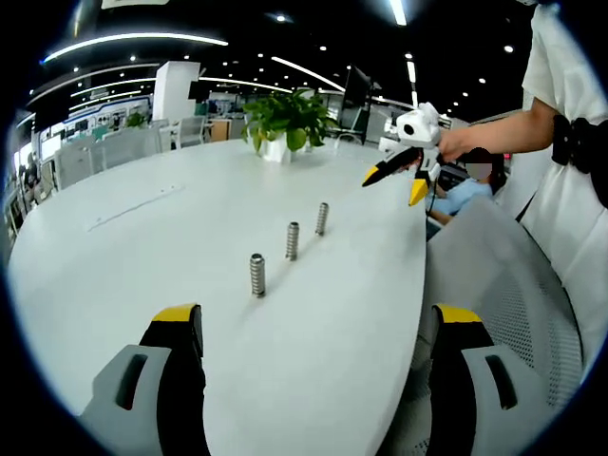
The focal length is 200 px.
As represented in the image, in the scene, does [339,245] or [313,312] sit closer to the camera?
[313,312]

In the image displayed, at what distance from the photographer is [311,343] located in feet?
0.585

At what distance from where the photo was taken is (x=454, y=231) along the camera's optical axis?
0.318 meters

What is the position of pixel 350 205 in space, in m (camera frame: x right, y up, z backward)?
(0.090, 0.043, -0.487)

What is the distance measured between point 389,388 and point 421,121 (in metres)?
0.389

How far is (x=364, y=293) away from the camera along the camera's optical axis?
250mm

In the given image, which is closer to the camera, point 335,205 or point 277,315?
point 277,315

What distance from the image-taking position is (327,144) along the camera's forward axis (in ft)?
4.667

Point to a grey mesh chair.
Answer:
(513, 285)

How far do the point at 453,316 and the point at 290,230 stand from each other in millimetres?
215

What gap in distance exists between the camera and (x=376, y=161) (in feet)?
3.818

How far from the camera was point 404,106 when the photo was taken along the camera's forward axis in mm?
4872

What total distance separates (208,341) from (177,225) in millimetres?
238

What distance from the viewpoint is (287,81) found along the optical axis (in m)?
5.219

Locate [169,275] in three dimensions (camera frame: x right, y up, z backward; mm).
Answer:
(-190, -70, -211)

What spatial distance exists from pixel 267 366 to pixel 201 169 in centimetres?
63.9

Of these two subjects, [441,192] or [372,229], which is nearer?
[372,229]

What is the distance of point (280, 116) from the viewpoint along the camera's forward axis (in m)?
0.631
